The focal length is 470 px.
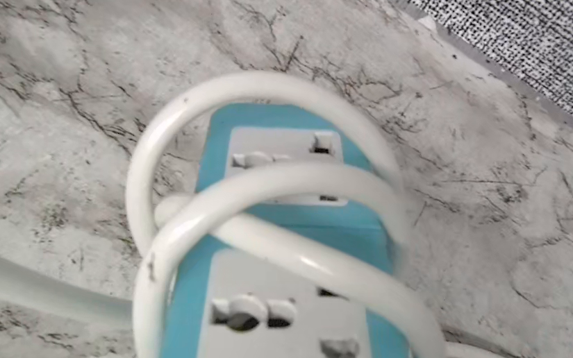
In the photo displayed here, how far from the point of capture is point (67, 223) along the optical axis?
226mm

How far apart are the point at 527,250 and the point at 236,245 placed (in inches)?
10.61

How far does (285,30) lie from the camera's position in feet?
1.074

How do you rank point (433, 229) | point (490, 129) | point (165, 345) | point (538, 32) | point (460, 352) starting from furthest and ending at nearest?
1. point (490, 129)
2. point (538, 32)
3. point (433, 229)
4. point (460, 352)
5. point (165, 345)

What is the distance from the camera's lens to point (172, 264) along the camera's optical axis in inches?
3.81

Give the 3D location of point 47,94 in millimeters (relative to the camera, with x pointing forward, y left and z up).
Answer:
(253, 128, 41)

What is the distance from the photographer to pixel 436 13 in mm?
346

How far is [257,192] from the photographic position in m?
0.099

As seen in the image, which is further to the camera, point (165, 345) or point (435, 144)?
point (435, 144)

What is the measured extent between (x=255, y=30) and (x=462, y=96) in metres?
0.158

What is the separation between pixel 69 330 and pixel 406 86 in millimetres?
259

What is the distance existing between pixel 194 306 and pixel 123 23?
239mm

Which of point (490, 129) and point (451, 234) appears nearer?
point (451, 234)

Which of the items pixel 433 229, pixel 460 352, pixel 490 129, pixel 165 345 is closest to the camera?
pixel 165 345

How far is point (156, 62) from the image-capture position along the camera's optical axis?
28.3 centimetres

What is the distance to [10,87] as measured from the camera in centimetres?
24.9

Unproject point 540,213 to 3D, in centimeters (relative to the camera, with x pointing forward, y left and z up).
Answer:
(32.3, -17.6, -2.3)

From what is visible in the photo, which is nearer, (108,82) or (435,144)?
(108,82)

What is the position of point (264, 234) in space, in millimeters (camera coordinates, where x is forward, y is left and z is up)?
(96, 5, -11)

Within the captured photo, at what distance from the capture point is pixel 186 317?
0.089 metres

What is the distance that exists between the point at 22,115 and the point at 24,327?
0.103m

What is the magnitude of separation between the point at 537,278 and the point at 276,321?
26.5 centimetres

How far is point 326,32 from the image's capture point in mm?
338
